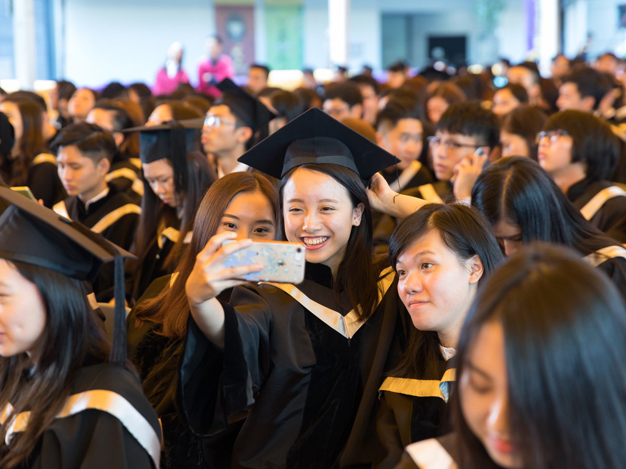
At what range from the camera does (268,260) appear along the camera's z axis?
5.35 ft

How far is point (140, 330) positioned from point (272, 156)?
2.73 feet

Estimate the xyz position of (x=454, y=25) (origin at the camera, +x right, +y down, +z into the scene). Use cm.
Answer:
(435, -644, 2037)

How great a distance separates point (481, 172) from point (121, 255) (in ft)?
5.46

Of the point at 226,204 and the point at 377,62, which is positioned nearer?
the point at 226,204

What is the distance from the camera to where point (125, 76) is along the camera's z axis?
16.0 metres

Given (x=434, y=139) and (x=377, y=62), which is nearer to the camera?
(x=434, y=139)

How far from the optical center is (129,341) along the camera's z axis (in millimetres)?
2478

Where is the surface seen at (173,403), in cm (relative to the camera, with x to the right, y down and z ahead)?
(-51, 61, 241)

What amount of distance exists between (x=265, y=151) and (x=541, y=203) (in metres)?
1.11

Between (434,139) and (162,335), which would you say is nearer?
(162,335)

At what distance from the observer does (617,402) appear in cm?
103

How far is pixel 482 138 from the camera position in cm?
451

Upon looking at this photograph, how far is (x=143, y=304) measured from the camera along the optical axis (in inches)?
101

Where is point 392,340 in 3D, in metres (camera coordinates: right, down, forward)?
(0.25, 0.34, 2.11)

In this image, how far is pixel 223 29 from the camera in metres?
15.1

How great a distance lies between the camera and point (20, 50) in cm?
1206

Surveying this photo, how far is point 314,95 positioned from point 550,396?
23.0 feet

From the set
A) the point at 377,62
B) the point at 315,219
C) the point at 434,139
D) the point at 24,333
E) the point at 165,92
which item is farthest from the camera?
the point at 377,62

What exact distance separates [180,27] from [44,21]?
343 cm

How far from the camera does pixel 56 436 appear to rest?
1.51 meters

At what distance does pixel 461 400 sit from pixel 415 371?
83 cm

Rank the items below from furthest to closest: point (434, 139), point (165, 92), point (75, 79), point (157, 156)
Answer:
point (75, 79) → point (165, 92) → point (434, 139) → point (157, 156)
